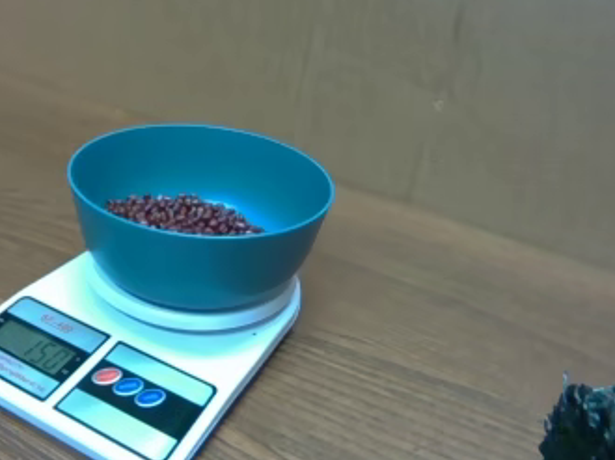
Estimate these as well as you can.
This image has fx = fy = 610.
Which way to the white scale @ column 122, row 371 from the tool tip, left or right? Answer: The white scale lies to the gripper's left.
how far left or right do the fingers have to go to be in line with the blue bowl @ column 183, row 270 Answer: With respect to the gripper tips, the lateral displacement of the blue bowl is 42 mm to the left.
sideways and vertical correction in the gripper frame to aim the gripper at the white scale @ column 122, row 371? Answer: Aligning the claw with the white scale @ column 122, row 371 in the gripper's own frame takes 77 mm to the left and 158 mm down.
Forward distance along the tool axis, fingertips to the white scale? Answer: The gripper's remaining advance to be level with the white scale is 191 mm.
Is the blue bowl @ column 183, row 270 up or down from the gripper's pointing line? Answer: To aim directly at the blue bowl @ column 183, row 270, the end effector must shift, in its own frame, down.
